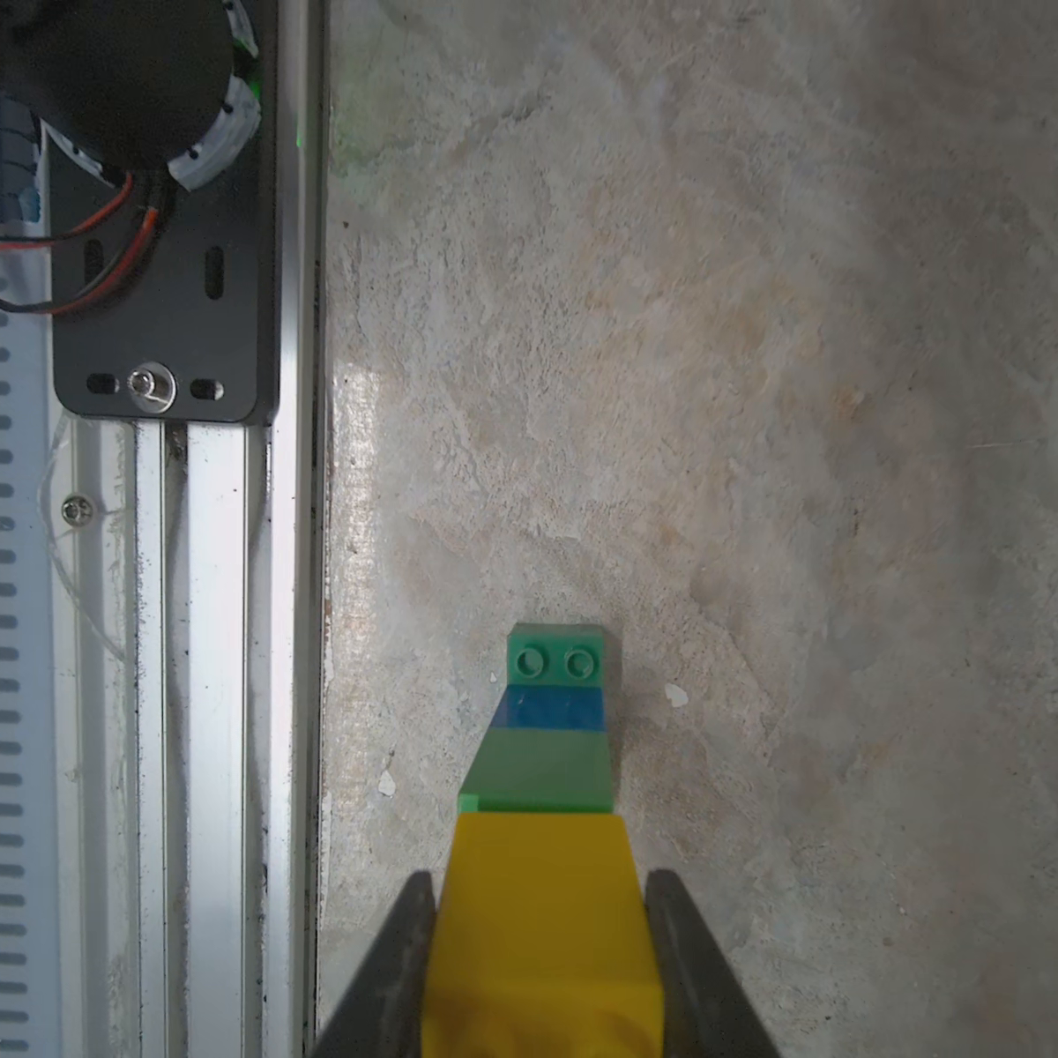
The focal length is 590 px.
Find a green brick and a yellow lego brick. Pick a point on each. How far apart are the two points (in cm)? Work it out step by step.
Green brick: at (556, 655), depth ≈ 19.6 cm
Yellow lego brick: at (544, 972), depth ≈ 7.5 cm
Gap in the image plane ≈ 1.8 cm
Depth gap = 19.6 − 7.5 = 12.1 cm
Total distance = √(gap in the image plane² + depth gap²) = √(1.8² + 12.1²) = 12.2 cm
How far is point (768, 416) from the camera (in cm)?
20.5
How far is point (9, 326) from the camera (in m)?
0.202
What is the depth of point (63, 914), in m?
0.224
